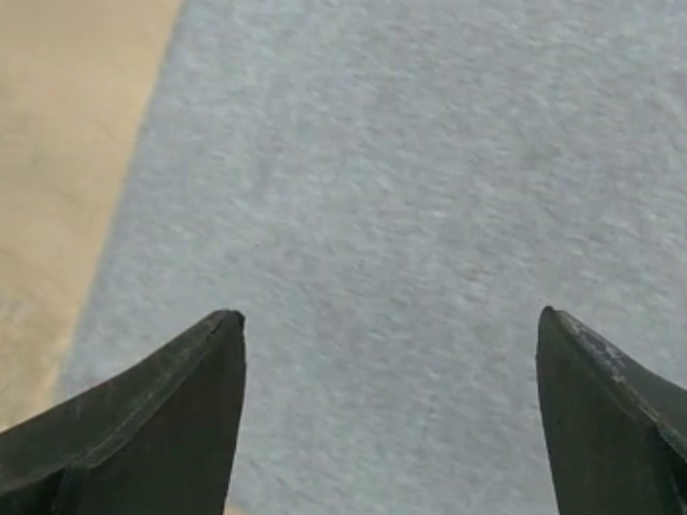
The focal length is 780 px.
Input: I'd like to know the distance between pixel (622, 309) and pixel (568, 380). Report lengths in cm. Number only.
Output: 21.6
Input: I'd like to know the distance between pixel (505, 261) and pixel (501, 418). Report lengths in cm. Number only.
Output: 6.8
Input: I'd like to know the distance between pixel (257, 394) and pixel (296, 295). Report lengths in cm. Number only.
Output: 5.3
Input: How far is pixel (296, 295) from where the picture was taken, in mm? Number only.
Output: 383
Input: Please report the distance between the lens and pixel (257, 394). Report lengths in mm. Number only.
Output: 389
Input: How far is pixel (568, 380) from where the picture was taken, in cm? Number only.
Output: 12.0
